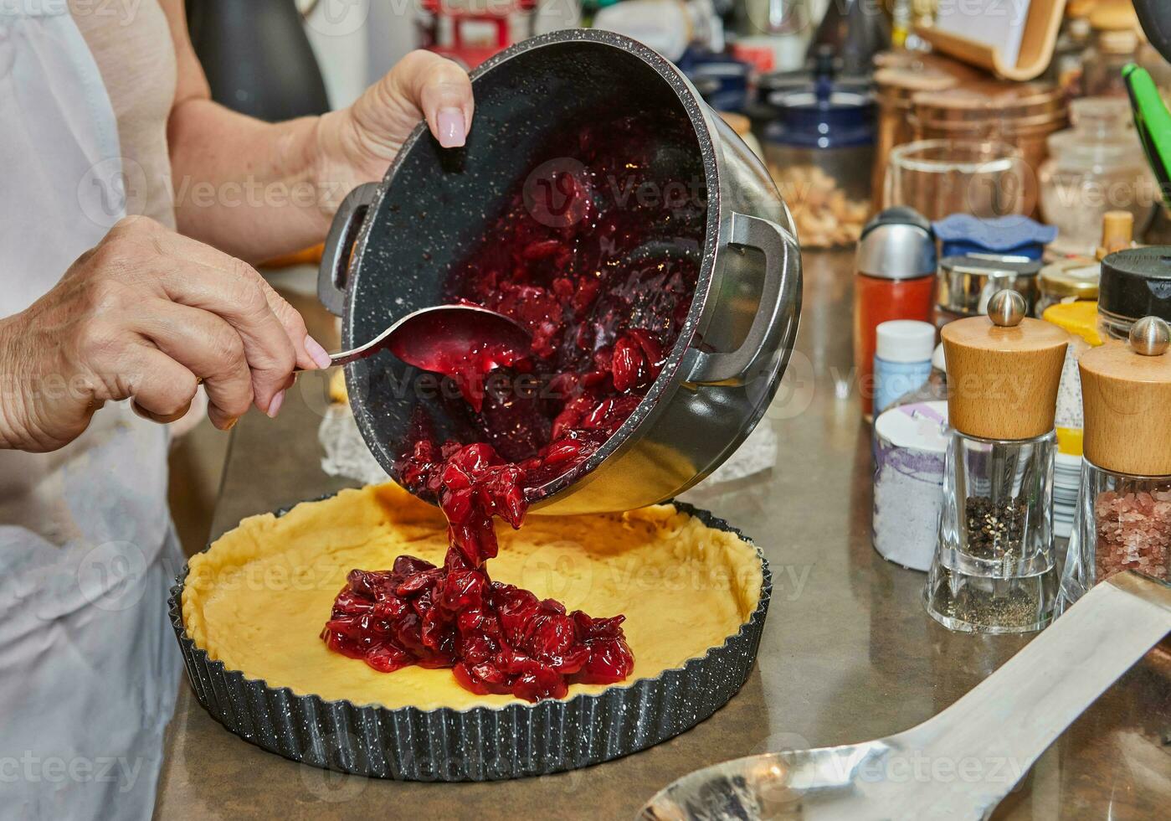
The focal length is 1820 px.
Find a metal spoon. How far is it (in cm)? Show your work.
Location: (440, 338)
Edges: (298, 368), (522, 328)
Size in the image = sqrt((522 - 298)^2 + (368 - 328)^2) = 228 px
True size ≈ 10.1 cm
Depth = focal length * true size / size in the image = 1820 * 10.1 / 228 = 80.6 cm
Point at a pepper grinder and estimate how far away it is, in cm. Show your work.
Location: (999, 473)
Edges: (989, 630), (1009, 291)
Size in the image = sqrt((1009 - 989)^2 + (630 - 291)^2) = 340 px
True size ≈ 14.4 cm
Depth = focal length * true size / size in the image = 1820 * 14.4 / 340 = 77.1 cm
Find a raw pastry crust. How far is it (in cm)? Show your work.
Location: (548, 559)
Edges: (182, 596), (759, 577)
Size in the image = sqrt((759 - 182)^2 + (596 - 577)^2) = 577 px
True size ≈ 26.3 cm
Depth = focal length * true size / size in the image = 1820 * 26.3 / 577 = 83.0 cm
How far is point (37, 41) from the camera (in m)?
0.904
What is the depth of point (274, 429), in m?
1.079
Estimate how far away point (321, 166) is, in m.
1.005
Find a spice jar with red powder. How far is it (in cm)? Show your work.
Location: (889, 285)
Edges: (863, 414), (910, 209)
Size in the image = sqrt((910 - 863)^2 + (414 - 209)^2) = 210 px
True size ≈ 11.7 cm
Depth = focal length * true size / size in the image = 1820 * 11.7 / 210 = 101.4 cm
